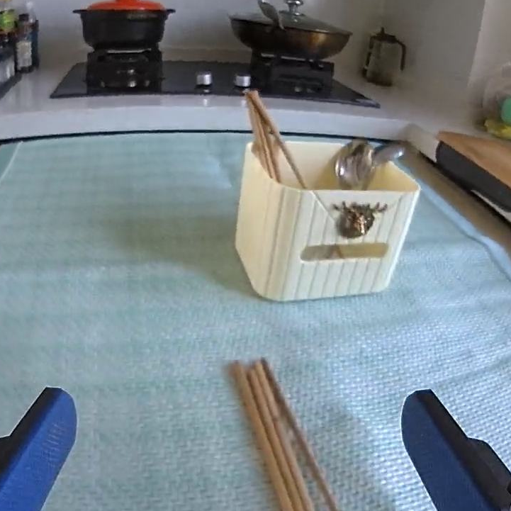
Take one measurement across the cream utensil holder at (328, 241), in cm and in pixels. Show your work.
Actual size: about 17.6 cm
Edges: (238, 219), (409, 225)
Apparent size = sqrt((409 - 238)^2 + (225 - 219)^2) = 171 px
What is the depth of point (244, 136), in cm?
81.1
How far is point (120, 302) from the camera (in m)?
0.41
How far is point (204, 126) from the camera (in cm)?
80.3
